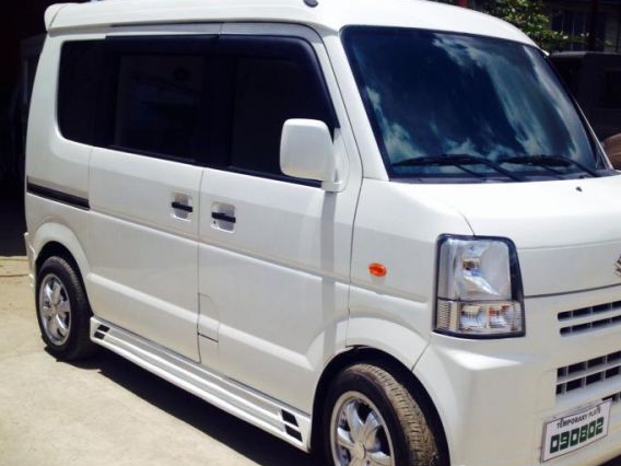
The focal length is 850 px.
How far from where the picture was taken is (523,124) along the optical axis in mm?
3902

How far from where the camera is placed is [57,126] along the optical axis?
17.9 feet

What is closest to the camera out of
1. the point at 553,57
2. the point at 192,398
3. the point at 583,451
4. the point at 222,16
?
the point at 583,451

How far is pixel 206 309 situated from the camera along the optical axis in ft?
13.9

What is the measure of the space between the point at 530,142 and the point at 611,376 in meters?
1.11

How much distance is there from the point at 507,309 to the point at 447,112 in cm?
102

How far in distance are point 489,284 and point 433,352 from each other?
321 millimetres

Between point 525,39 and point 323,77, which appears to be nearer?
point 323,77

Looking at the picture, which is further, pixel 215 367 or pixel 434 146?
pixel 215 367

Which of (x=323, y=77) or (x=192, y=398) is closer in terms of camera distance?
(x=323, y=77)

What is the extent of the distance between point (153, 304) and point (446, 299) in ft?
6.69

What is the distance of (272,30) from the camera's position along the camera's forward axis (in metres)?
3.88

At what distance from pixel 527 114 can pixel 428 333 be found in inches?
54.5

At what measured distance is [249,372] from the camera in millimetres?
3980

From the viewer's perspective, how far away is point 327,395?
3623 millimetres

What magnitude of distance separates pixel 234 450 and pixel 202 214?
3.97ft

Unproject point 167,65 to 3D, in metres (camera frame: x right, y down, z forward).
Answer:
(-0.75, -0.88, 4.55)

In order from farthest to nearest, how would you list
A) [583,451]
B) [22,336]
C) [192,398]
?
[22,336] → [192,398] → [583,451]

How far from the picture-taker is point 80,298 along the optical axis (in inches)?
208

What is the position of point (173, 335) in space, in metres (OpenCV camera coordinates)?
(-0.72, 0.54, 4.49)

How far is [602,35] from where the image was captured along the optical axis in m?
39.8

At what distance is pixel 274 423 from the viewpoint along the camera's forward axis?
385cm

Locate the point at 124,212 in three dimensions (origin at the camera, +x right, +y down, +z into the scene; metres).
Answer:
(-1.03, -0.11, 4.77)
